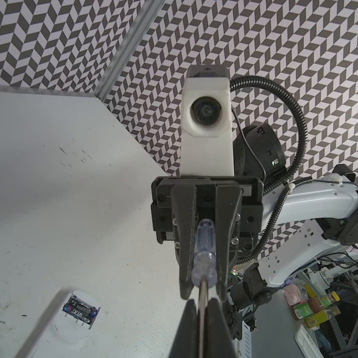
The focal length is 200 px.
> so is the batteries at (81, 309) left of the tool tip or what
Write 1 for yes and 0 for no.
1
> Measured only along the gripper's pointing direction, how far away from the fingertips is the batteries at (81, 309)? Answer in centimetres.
13.8 centimetres ahead.
